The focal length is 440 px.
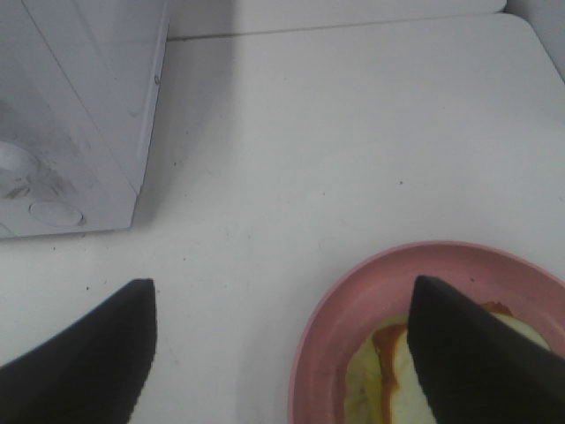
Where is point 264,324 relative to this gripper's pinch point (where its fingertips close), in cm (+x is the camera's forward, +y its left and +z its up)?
(20.0, 1.3, -6.3)

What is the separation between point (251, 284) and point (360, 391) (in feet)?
0.366

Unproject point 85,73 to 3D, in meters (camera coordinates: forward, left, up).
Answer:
(0.285, 0.126, 0.078)

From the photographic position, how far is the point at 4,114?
242 millimetres

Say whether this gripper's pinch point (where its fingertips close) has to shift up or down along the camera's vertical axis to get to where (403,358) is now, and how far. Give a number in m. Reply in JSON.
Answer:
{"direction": "down", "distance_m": 0.060}

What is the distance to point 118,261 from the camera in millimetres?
356

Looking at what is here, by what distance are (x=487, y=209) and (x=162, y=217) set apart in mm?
270

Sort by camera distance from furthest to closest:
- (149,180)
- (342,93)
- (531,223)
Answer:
(342,93)
(149,180)
(531,223)

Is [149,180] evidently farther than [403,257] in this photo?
Yes

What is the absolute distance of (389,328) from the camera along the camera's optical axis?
27.3 centimetres

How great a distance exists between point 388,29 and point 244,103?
0.622 feet

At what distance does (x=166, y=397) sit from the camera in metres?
0.297

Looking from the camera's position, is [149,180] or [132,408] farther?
[149,180]

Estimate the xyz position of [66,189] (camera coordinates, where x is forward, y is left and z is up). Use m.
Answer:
(0.302, 0.147, 0.004)

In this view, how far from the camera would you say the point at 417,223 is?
1.179 ft

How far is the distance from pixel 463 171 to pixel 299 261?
166 mm

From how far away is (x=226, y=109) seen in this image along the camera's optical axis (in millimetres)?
442

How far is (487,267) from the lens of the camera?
310mm

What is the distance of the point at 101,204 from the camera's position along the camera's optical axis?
32.1cm

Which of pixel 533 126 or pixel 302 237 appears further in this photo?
pixel 533 126

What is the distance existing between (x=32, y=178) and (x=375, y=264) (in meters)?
0.228

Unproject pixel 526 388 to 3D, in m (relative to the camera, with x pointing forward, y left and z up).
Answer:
(0.070, -0.038, -0.030)

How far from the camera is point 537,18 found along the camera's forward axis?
468 millimetres

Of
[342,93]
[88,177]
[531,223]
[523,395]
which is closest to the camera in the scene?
[523,395]

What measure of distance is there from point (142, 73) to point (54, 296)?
0.662 ft

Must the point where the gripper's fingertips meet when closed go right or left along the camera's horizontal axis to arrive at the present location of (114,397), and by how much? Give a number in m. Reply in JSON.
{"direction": "left", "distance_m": 0.035}

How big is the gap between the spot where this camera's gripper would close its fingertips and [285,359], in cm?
20.3
